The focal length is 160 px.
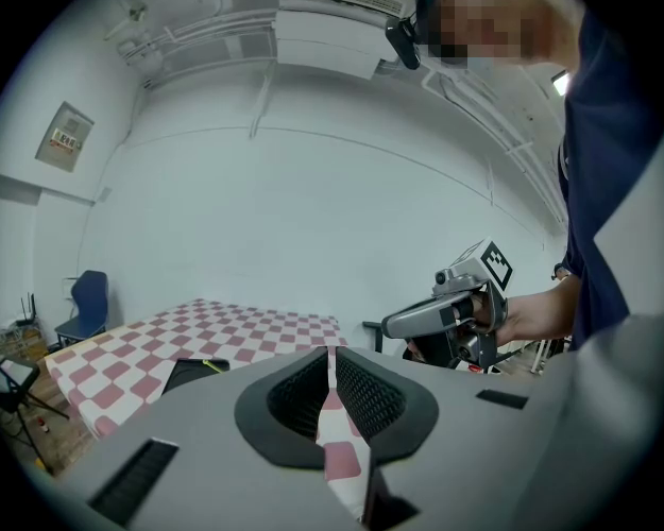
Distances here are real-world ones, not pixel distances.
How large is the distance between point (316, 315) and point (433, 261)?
106.9 centimetres

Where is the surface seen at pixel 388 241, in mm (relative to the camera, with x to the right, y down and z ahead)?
(423, -180, 1161)

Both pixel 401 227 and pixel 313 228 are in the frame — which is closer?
pixel 313 228

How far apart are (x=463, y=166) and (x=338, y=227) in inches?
64.77

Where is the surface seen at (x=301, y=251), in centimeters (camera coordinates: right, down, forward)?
(-20.7, -9.6, 105.9)

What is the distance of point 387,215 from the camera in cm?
115.5

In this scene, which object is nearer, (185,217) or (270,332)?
(270,332)

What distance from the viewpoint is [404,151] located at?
3.847 feet

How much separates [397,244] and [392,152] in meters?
0.804

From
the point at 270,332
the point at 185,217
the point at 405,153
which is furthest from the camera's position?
the point at 405,153

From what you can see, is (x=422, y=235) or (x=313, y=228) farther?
(x=422, y=235)

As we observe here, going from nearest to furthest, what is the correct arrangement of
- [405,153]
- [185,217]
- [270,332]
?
[270,332] → [185,217] → [405,153]

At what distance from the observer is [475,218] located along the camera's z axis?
1.340 metres

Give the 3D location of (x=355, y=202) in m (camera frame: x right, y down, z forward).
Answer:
(0.169, -0.459, 1.110)

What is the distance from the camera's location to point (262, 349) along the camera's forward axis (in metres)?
0.549

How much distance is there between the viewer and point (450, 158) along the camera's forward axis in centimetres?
127.2

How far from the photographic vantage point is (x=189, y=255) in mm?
932

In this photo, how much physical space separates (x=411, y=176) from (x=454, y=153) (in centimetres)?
80.1

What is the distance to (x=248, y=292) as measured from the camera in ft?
3.315

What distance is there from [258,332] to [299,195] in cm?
88.6

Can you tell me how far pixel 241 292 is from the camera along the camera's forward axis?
1003mm

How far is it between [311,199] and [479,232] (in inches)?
69.26

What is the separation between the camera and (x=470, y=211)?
1323 millimetres
